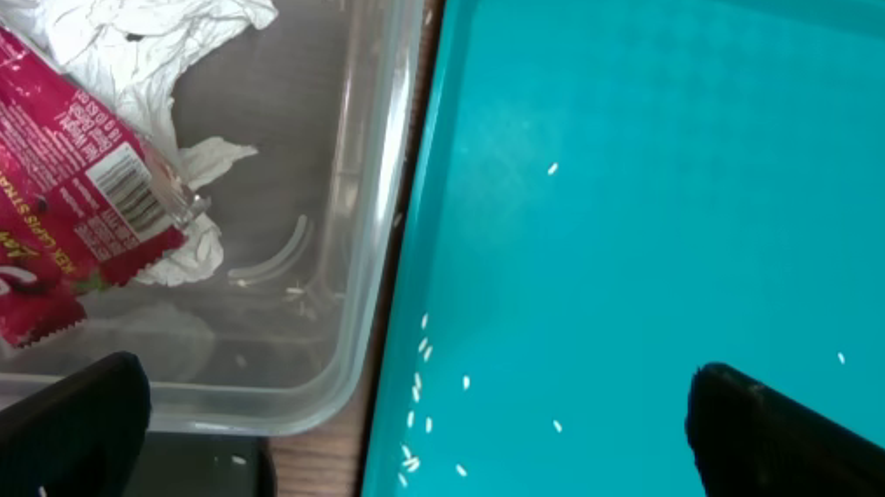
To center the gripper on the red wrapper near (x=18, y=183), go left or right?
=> left
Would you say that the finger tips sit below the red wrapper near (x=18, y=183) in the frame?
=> yes
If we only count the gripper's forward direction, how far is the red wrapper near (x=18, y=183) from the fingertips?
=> 0.091 m
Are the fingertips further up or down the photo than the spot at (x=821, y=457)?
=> up
